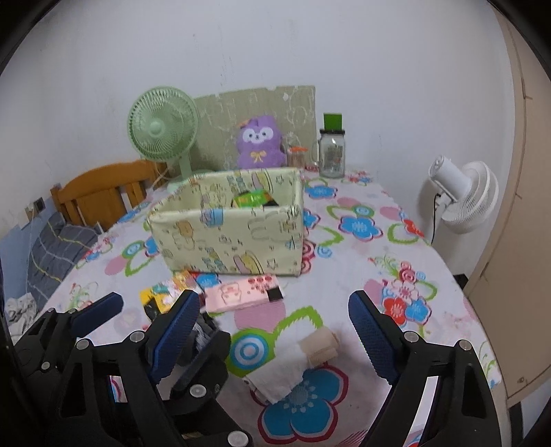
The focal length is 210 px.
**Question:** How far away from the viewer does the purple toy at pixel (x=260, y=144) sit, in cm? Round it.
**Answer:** 56 cm

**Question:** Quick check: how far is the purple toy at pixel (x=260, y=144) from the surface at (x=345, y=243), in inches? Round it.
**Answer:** 15 in

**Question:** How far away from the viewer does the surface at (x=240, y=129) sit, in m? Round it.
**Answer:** 0.60 m

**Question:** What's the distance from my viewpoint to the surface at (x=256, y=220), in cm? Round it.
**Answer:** 22 cm

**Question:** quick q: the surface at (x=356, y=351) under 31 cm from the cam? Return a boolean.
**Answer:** True

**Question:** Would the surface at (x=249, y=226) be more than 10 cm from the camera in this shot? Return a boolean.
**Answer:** True

